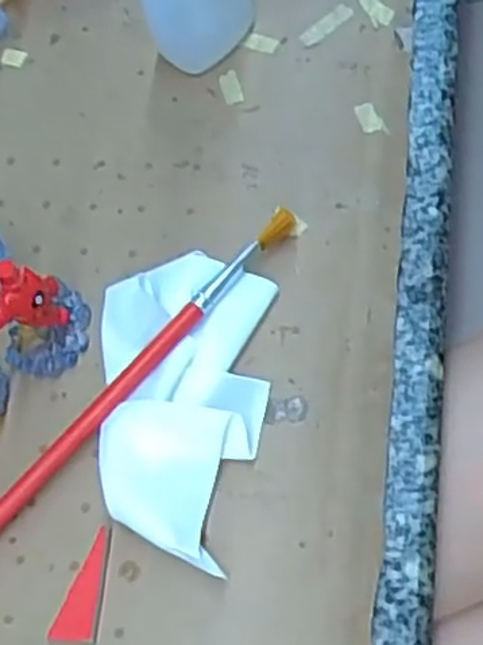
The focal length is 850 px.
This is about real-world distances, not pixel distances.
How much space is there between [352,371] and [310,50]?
0.14 m

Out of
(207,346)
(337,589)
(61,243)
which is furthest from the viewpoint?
(61,243)

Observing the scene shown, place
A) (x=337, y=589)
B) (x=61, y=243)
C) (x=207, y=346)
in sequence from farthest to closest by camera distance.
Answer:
(x=61, y=243), (x=207, y=346), (x=337, y=589)

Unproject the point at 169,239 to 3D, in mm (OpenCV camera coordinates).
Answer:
(-28, -32, 337)

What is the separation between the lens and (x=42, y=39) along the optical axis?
0.40 metres

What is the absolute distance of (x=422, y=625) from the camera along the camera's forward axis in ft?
0.91

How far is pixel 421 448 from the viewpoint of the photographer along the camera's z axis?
11.81 inches

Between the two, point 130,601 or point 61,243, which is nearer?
point 130,601

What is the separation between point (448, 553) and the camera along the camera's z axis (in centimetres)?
41.9

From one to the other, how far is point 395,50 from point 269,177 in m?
0.08

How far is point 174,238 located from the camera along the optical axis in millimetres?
337

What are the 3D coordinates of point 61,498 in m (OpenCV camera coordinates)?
(-0.064, 0.063, 0.305)

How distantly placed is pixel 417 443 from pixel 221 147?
143mm

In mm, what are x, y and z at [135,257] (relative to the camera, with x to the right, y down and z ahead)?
(-41, -25, 338)

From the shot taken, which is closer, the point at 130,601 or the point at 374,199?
the point at 130,601

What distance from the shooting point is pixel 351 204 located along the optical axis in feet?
1.09

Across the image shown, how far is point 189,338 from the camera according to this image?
0.31 metres

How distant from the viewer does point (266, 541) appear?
0.29 metres

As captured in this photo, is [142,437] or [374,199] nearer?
[142,437]

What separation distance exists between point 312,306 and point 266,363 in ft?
0.09

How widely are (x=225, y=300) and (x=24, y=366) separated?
79 millimetres

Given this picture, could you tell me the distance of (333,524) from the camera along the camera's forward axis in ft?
0.94

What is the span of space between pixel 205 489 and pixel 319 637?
0.202 feet
